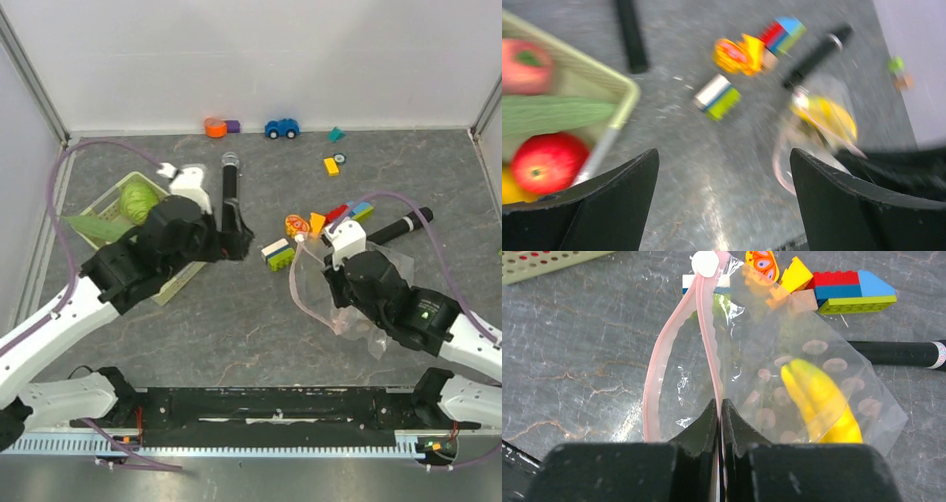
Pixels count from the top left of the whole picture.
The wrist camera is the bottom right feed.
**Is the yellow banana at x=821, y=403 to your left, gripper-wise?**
No

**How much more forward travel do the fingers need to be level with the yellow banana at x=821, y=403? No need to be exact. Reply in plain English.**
The yellow banana at x=821, y=403 lies ahead of the gripper tips, along the gripper axis, by 8 centimeters.

